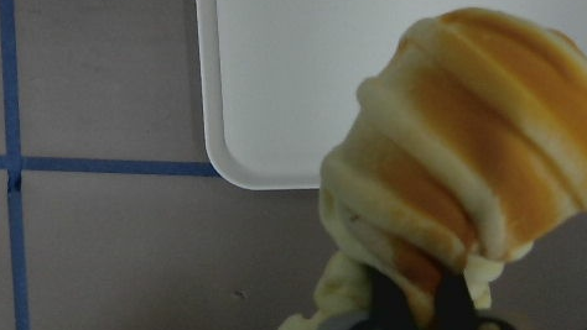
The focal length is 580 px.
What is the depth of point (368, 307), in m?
0.140
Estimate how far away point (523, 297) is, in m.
0.432
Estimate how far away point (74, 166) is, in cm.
40.4
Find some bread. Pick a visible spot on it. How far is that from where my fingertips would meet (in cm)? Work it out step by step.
Where the fingertips would meet: pixel (413, 287), depth ≈ 16.0 cm
Bread: pixel (486, 136), depth ≈ 13.4 cm
Forward = object depth - fingertip depth = 13.4 - 16.0 = -2.6 cm
Right of the fingertips ≈ 1.5 cm
Down from the fingertips ≈ -4.5 cm
Straight-line distance = √(forward² + right² + down²) = √((-2.6)² + 1.5² + (-4.5)²) = 5.4 cm
